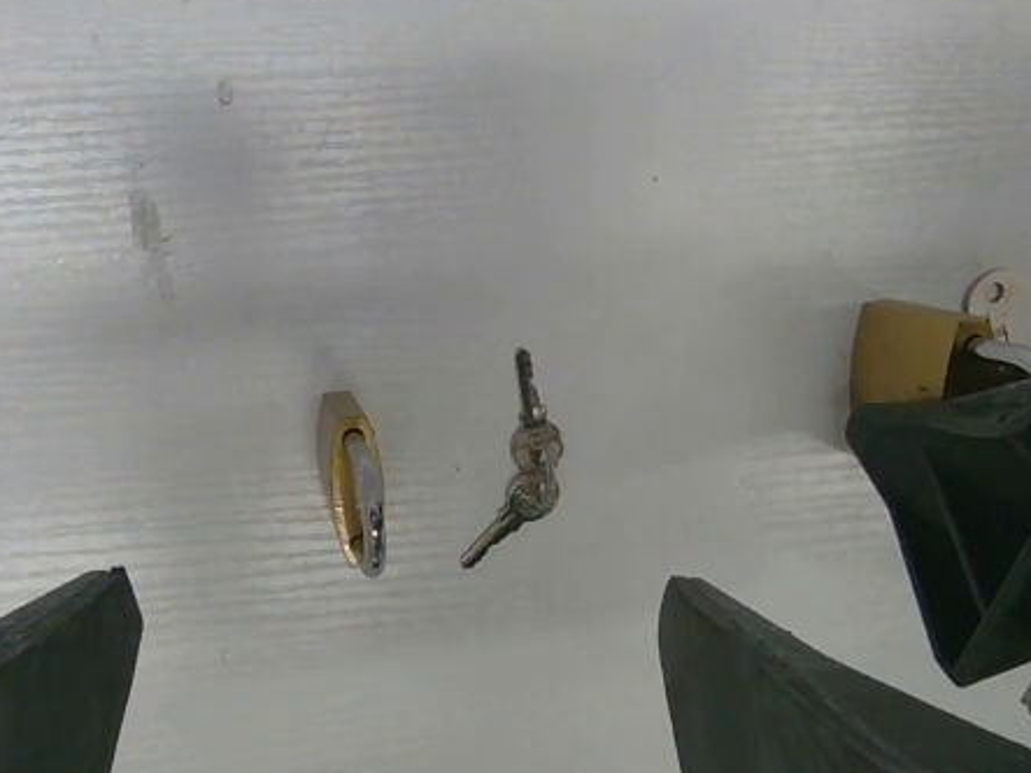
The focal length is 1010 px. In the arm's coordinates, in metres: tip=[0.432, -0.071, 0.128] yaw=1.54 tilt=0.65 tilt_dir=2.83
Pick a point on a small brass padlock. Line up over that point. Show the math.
Small brass padlock: at (347, 438)
Going straight down, the gripper lands at: (335, 448)
Gap right in the picture ≈ 0.003 m
Gap up in the picture ≈ 0.002 m
Picture right, in the arm's axes = (cos(yaw), sin(yaw)) = (cos(1.54), sin(1.54)) = (0.031, 1.000)
Picture up, in the arm's axes = (-sin(yaw), cos(yaw)) = (-1.000, 0.031)
Move = gap right · picture right + gap up · picture up = 0.003 · (0.031, 1.000) + 0.002 · (-1.000, 0.031) = (-0.002, 0.003) m
Target = tip + move = (0.432, -0.071) + (-0.002, 0.003) = (0.430, -0.068) m
Length of the move = √((-0.002)² + 0.003²) = 0.004 m
Lined up already (within 0.02 m)? 0.004 < 0.02, so yes
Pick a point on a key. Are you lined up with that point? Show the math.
Key: at (531, 490)
Going straight down, the gripper lands at: (335, 448)
Gap right in the picture ≈ 0.057 m
Gap up in the picture ≈ -0.020 m
Picture right, in the arm's axes = (cos(yaw), sin(yaw)) = (cos(1.54), sin(1.54)) = (0.031, 1.000)
Picture up, in the arm's axes = (-sin(yaw), cos(yaw)) = (-1.000, 0.031)
Move = gap right · picture right + gap up · picture up = 0.057 · (0.031, 1.000) + (-0.020) · (-1.000, 0.031) = (0.022, 0.056) m
Target = tip + move = (0.432, -0.071) + (0.022, 0.056) = (0.454, -0.015) m
Length of the move = √(0.022² + 0.056²) = 0.060 m
Lined up (within 0.02 m)? 0.060 ≥ 0.02, so no
